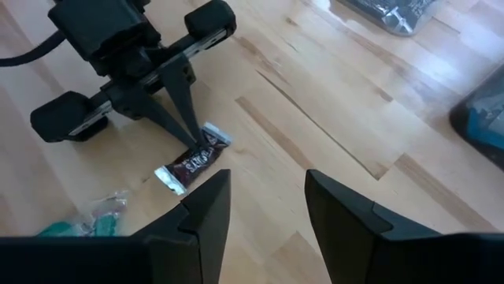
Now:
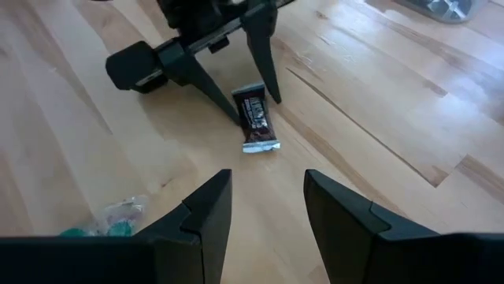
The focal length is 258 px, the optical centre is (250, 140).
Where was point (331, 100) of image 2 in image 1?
[296, 103]
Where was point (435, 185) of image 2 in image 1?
[378, 179]
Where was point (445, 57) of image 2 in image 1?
[393, 67]
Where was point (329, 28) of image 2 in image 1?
[297, 34]
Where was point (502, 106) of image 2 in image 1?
[433, 111]
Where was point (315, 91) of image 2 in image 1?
[282, 95]
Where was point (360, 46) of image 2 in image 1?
[323, 53]
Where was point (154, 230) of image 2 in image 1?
on the gripper
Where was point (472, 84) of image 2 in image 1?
[413, 92]
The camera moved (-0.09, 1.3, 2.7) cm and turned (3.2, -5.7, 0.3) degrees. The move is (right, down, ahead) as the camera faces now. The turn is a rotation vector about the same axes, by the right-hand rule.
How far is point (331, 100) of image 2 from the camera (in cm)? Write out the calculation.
Same point in image 1: (296, 103)
Lens distortion: small
Corrected for the turn = (296, 103) rotated by (-3.2, 5.7, -0.3) degrees = (323, 117)
Shift in y = 117 - 100 = 17 px
Pixels from centre = 117 - 140 = -23 px
Depth = (focal length * move down - pixels from centre * move ahead) / shift = (258 * 1.3 - (-23) * 2.7) / 17 = (335.4 - (-62.1)) / 17 = 397.5 / 17 = 23.4 cm
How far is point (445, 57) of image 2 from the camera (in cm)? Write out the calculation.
Same point in image 1: (393, 67)
Lens distortion: small
Corrected for the turn = (393, 67) rotated by (-3.2, 5.7, -0.3) degrees = (426, 77)
Shift in y = 77 - 57 = 20 px
Pixels from centre = 77 - 140 = -63 px
Depth = (focal length * move down - pixels from centre * move ahead) / shift = (258 * 1.3 - (-63) * 2.7) / 20 = (335.4 - (-170.1)) / 20 = 505.5 / 20 = 25.3 cm
